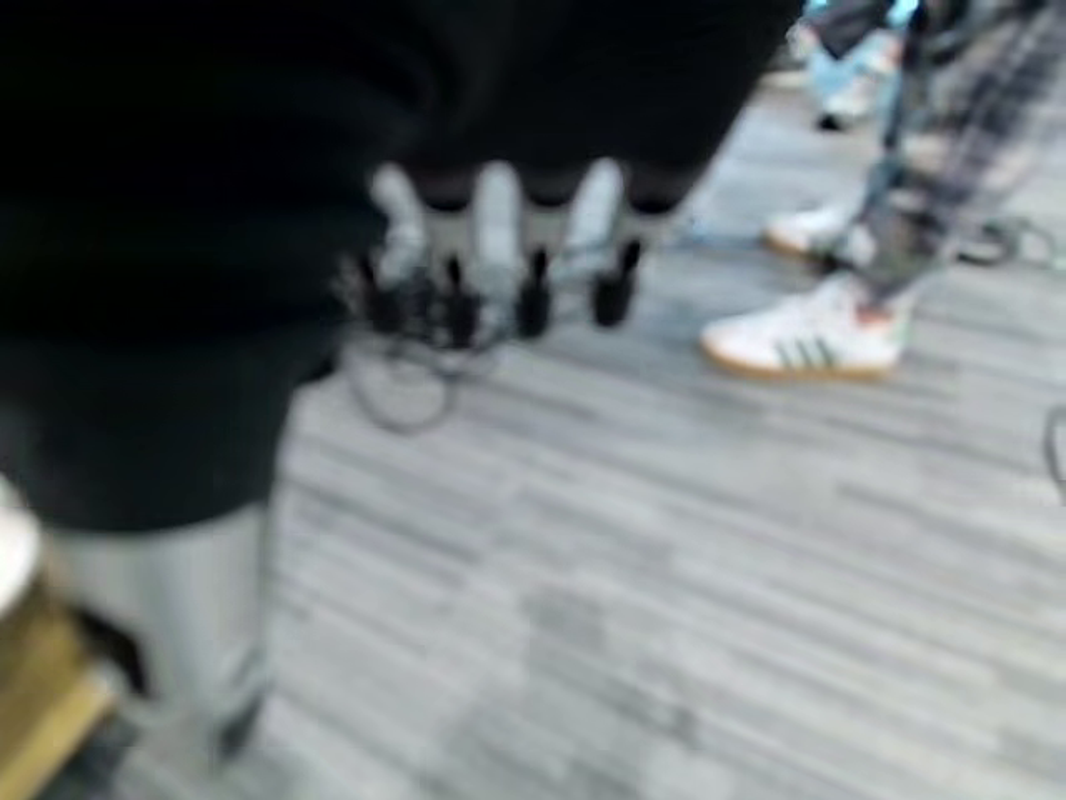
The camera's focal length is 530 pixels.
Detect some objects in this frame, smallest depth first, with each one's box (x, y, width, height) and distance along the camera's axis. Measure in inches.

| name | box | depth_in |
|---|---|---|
| yellow wooden object | [0, 573, 113, 227] | 17.9 |
| white sneaker | [701, 273, 213, 107] | 32.7 |
| black cable | [1019, 218, 47, 57] | 42.5 |
| white sneaker | [763, 203, 113, 64] | 42.8 |

